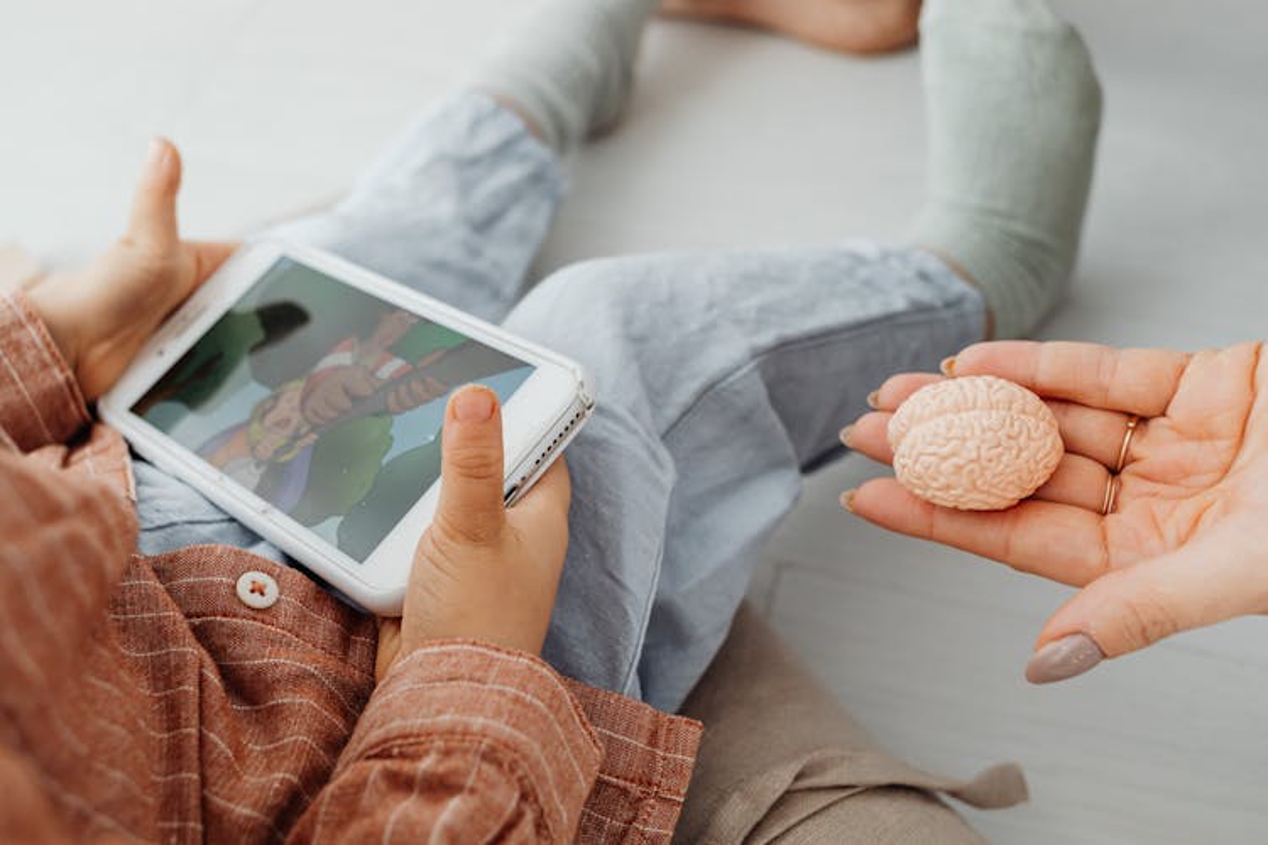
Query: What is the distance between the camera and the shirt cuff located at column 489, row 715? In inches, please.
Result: 19.7
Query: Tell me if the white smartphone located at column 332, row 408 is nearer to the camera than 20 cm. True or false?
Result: False
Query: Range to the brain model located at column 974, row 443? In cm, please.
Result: 57.5
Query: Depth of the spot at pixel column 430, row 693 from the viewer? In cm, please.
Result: 50.7
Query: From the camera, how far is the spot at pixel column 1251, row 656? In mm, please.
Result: 686
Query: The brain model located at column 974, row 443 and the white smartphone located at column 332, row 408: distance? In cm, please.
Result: 21.6
